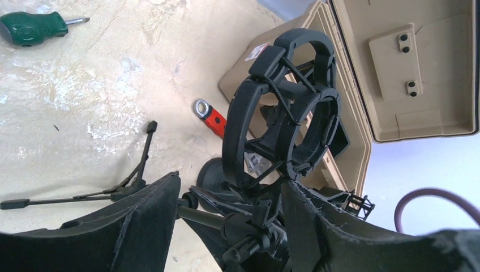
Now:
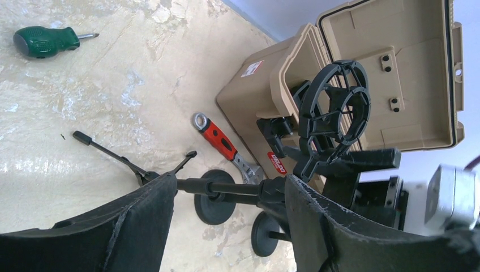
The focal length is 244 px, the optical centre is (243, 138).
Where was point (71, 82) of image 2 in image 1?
[62, 71]
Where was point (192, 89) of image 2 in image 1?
[192, 74]
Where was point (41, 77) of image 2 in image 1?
[29, 66]
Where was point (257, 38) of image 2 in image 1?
[264, 18]
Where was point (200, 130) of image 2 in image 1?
[201, 117]
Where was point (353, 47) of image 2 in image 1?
[367, 26]
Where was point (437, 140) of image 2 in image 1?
[457, 126]
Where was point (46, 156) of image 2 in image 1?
[40, 148]
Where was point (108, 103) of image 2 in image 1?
[103, 92]
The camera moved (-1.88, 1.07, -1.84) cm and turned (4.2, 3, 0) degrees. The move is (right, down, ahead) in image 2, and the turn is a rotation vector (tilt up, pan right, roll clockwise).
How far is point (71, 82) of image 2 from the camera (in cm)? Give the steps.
Same point in image 1: (62, 71)
Lens distortion: small
Without the rotation = (62, 71) rotated by (-4.2, -3, 0) degrees = (45, 88)
Parallax in x = 45 − 71 = -26 px
Pixels from centre = 45 − 243 = -198 px
Depth = (focal length × move right − pixels from centre × move ahead) ÷ parallax = (244 × (-1.88) − (-198) × (-1.84)) ÷ (-26) = (-458.72 − 364.32) ÷ (-26) = -823.04 ÷ (-26) = 31.7 cm
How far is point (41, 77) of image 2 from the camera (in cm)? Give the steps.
Same point in image 1: (29, 66)
Lens distortion: small
Without the rotation = (29, 66) rotated by (-4.2, -3, 0) degrees = (10, 82)
Parallax in x = 10 − 41 = -31 px
Pixels from centre = 10 − 243 = -233 px
Depth = (focal length × move right − pixels from centre × move ahead) ÷ parallax = (244 × (-1.88) − (-233) × (-1.84)) ÷ (-31) = (-458.72 − 428.72) ÷ (-31) = -887.44 ÷ (-31) = 28.6 cm
